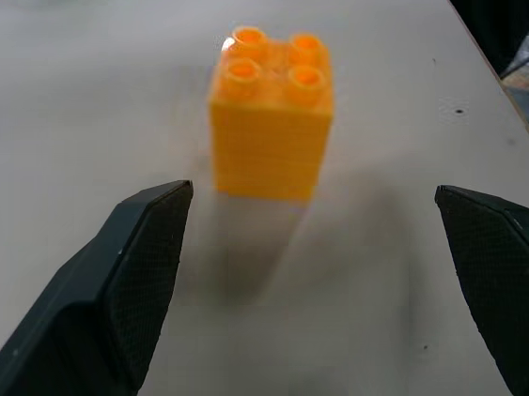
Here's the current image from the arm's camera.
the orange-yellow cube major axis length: 2 in
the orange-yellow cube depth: 4 in
